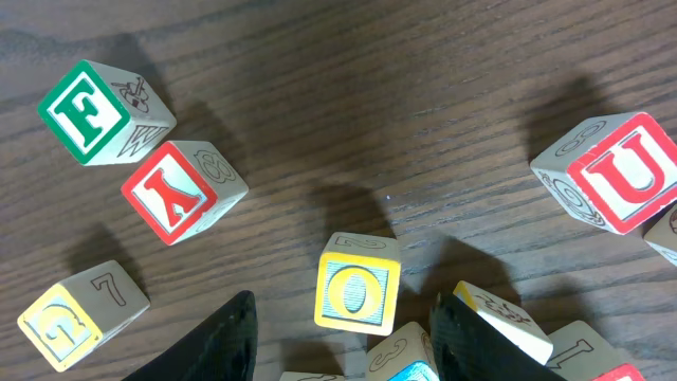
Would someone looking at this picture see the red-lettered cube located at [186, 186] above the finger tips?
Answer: Yes.
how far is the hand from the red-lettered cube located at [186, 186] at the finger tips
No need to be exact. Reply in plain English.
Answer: Looks like 7 centimeters.
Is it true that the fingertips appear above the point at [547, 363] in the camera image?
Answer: Yes.
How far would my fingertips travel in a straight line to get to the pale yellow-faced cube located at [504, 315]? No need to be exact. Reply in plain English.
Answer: I estimate 7 centimeters.
